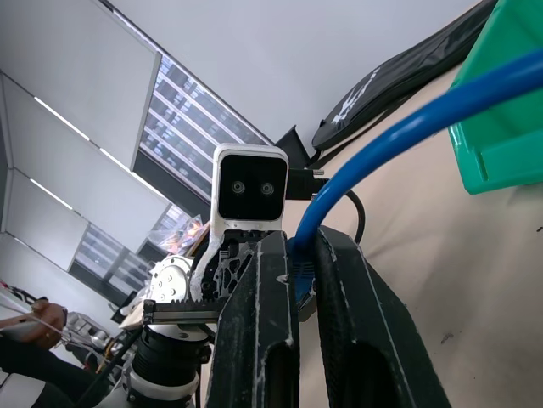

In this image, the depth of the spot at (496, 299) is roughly seventeen centimetres.
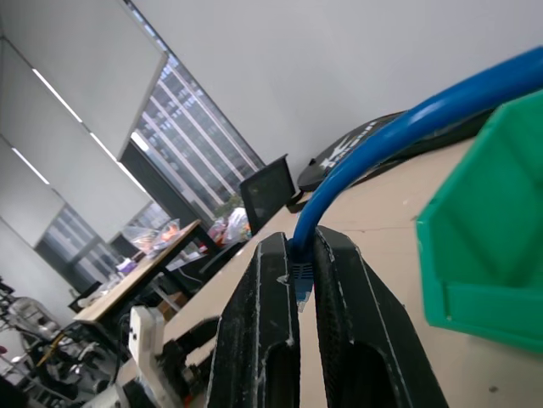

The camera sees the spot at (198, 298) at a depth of fifty-eight centimetres.
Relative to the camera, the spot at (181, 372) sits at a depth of twenty-nine centimetres.
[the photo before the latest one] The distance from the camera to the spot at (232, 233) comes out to twenty centimetres.
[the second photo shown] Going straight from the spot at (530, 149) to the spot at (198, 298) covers fifty-one centimetres.
